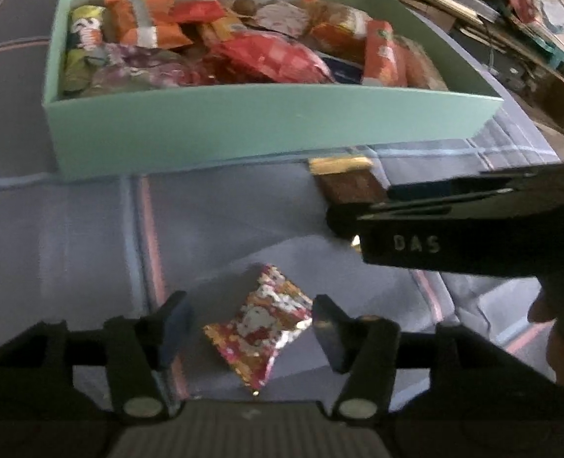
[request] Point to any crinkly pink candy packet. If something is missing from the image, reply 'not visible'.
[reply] (260, 330)
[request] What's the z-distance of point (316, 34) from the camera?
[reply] 0.30 metres
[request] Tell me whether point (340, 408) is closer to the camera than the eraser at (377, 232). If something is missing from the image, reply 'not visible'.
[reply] not visible
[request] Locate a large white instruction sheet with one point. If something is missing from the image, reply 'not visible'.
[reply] not visible
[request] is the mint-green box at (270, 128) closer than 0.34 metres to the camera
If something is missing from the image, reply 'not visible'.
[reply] yes
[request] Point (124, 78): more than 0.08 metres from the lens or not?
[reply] yes
